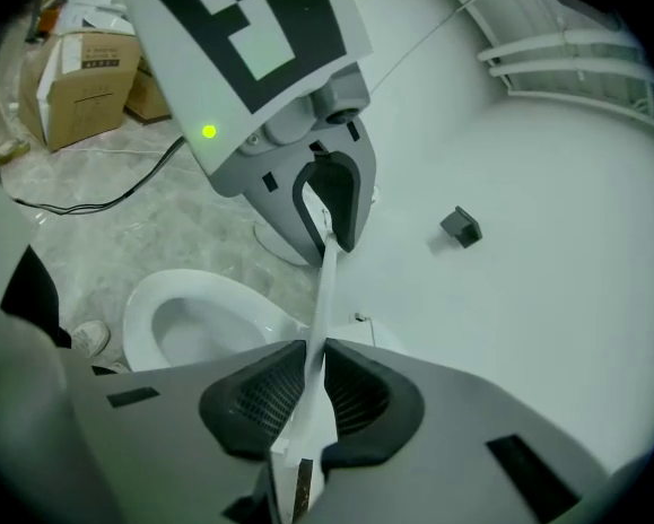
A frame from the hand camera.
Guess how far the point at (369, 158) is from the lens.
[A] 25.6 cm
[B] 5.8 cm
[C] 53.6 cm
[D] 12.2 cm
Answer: D
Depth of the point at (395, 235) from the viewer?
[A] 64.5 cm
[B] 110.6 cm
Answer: B
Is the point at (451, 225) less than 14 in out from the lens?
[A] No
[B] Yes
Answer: A
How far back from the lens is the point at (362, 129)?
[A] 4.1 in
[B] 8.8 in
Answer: A
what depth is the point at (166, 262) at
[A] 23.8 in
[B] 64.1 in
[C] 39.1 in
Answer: A
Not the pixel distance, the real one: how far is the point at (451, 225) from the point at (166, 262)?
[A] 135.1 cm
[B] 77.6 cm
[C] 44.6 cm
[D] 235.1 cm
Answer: A
